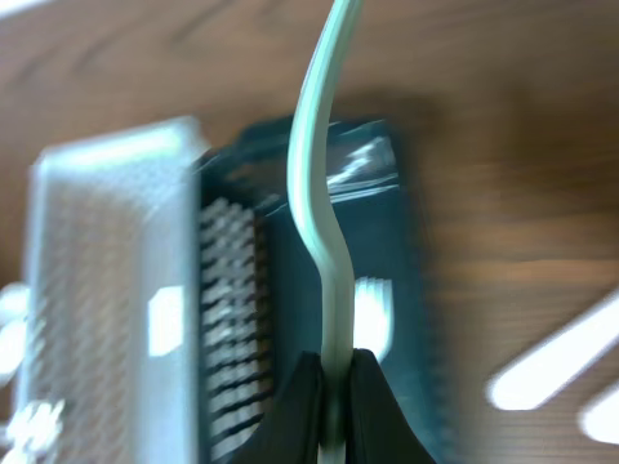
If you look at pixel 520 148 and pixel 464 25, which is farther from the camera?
pixel 464 25

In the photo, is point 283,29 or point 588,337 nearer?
point 588,337

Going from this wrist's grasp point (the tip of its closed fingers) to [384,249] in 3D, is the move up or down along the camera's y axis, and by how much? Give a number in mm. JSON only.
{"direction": "up", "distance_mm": 23}

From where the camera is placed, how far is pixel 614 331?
0.23 m

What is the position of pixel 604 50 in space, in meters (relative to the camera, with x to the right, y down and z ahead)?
(0.191, -0.117, 0.258)

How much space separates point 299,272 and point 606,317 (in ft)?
0.63

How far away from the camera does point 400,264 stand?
278 millimetres

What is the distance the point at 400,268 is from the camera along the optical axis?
0.910 ft

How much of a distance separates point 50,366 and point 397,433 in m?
0.29

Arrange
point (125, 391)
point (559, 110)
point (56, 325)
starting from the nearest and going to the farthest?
point (559, 110) → point (56, 325) → point (125, 391)

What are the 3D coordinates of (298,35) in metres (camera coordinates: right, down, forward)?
(-0.008, -0.161, 0.342)

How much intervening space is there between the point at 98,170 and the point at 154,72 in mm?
133

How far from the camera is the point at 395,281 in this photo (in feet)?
0.91

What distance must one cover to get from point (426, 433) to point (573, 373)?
94mm

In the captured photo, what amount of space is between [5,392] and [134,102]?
0.28 meters

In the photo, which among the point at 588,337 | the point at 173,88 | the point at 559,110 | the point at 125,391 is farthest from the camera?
the point at 173,88

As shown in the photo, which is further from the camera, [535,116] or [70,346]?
[70,346]

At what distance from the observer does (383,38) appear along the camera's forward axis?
31.4 cm

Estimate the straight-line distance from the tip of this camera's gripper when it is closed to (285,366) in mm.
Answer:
206

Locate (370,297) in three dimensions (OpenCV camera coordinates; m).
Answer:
(0.042, 0.044, 0.280)

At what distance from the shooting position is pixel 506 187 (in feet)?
0.87

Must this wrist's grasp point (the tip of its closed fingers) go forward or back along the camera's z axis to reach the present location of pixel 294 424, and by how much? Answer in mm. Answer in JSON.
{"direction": "back", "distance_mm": 29}

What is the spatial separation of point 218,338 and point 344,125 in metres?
0.14

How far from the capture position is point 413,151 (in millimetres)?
290

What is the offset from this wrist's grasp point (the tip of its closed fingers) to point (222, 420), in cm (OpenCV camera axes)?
(-5.4, 7.3, 14.5)

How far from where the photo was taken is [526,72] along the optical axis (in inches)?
10.74

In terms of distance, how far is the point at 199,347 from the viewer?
233mm
